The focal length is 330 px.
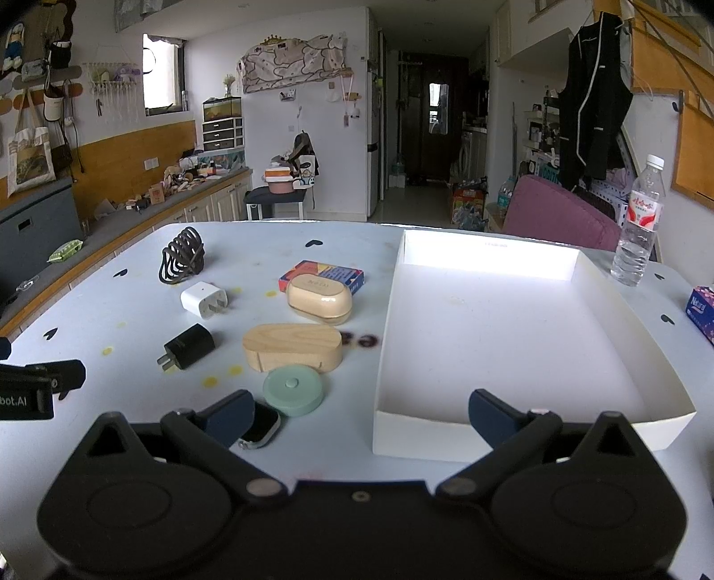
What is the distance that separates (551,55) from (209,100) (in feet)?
8.378

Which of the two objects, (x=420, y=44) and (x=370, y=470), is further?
(x=420, y=44)

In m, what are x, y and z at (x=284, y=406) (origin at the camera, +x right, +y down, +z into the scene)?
(-0.060, 0.072, 0.234)

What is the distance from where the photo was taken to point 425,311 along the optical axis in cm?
35.4

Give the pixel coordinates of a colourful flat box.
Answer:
[321, 273]

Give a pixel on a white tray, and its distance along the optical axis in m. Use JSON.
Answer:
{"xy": [503, 320], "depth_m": 0.338}

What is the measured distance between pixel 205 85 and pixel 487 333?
10.369 feet

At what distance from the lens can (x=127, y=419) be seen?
218mm

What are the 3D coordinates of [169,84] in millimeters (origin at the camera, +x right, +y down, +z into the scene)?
(-1727, -1990, 2053)

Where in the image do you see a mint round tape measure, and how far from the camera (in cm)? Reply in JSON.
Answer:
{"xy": [294, 390], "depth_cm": 24.6}

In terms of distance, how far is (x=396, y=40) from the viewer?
2.749 meters

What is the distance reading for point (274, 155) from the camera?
2546 mm

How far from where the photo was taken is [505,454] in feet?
0.205

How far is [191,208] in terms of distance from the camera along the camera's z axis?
1884mm

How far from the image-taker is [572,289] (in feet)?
1.311

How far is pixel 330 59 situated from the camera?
204.2 cm

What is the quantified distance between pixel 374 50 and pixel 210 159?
5.433 ft

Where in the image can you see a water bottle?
(638, 222)

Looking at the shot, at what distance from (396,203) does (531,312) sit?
10.292ft

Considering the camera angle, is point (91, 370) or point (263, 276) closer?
point (91, 370)

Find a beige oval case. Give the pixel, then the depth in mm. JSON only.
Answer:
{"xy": [319, 297], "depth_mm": 319}

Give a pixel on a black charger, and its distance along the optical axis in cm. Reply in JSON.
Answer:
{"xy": [189, 345], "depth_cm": 27.4}

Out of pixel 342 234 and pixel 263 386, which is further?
pixel 342 234
